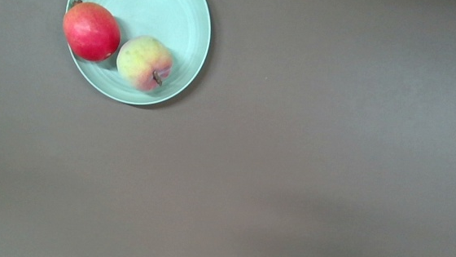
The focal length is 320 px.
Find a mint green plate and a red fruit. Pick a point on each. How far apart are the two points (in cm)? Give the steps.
Mint green plate: pixel (166, 8), depth ≈ 49.8 cm
Red fruit: pixel (92, 29), depth ≈ 44.7 cm
Offset in the image plane ≈ 11.3 cm
Depth offset = 49.8 - 44.7 = 5.1 cm
Total distance = √(offset in the image plane² + depth offset²) = √(11.3² + 5.1²) = 12.4 cm
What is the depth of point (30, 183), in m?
0.567
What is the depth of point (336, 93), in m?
0.518
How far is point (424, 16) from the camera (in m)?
0.491
